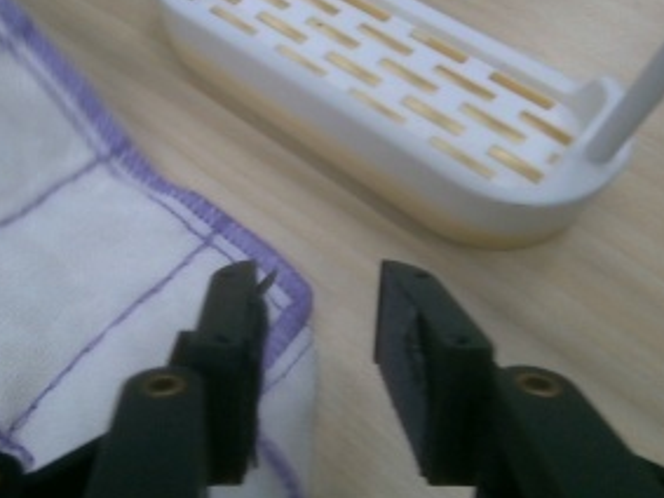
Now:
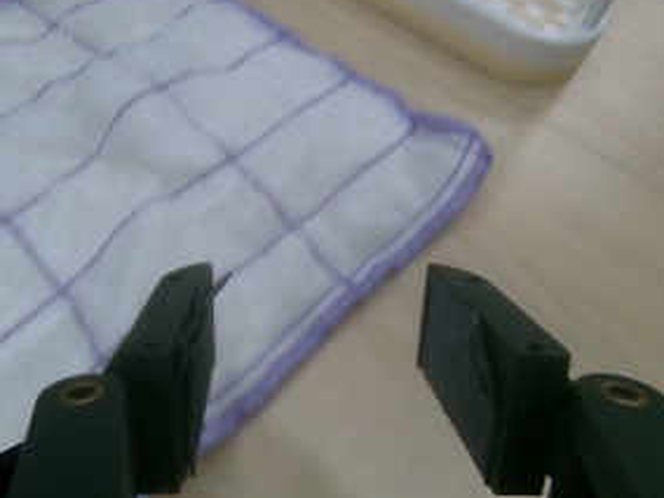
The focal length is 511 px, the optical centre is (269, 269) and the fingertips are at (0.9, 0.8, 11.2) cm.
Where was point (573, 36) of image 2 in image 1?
[553, 197]
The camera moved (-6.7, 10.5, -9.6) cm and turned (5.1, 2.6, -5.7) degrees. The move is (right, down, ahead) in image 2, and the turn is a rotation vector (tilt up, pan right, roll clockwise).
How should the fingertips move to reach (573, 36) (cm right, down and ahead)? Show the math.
Same point in image 1: (553, 197)
Lens distortion: small
Without the rotation = (553, 197) rotated by (-5.1, -2.6, 5.7) degrees = (525, 271)
Disparity in y = 271 − 36 = 235 px
Pixels from centre = 271 − 269 = 2 px
Depth = (focal length × move down − pixels from centre × move ahead) ÷ disparity = (511 × 10.5 − 2 × (-9.6)) ÷ 235 = (5365.5 − (-19.2)) ÷ 235 = 5384.7 ÷ 235 = 22.9 cm
Right of the camera ≈ 13.8 cm
Down from the camera ≈ -10.6 cm
From the fingertips = (right, down, depth) − fingertips = (13.8, -10.6, 22.9) − (0.9, 0.8, 11.2) = (12.9, -11.4, 11.7) cm
Between the fingers? no
